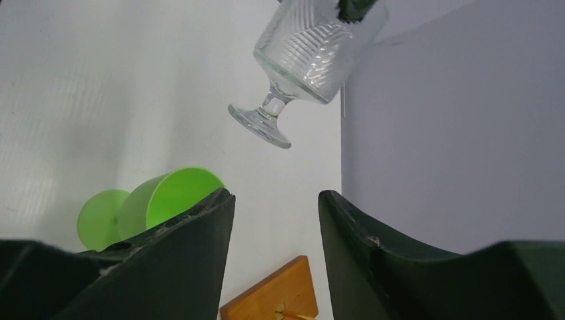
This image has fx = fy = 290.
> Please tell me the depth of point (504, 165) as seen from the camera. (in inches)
About 22.5 in from the camera.
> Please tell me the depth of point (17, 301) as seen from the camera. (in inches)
About 1.3 in from the camera.
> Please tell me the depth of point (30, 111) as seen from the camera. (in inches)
About 11.9 in from the camera.
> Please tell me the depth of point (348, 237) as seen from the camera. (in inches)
About 3.6 in from the camera.
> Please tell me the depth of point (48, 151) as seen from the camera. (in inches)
About 12.1 in from the camera.
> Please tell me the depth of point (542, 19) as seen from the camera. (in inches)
About 23.4 in from the camera.
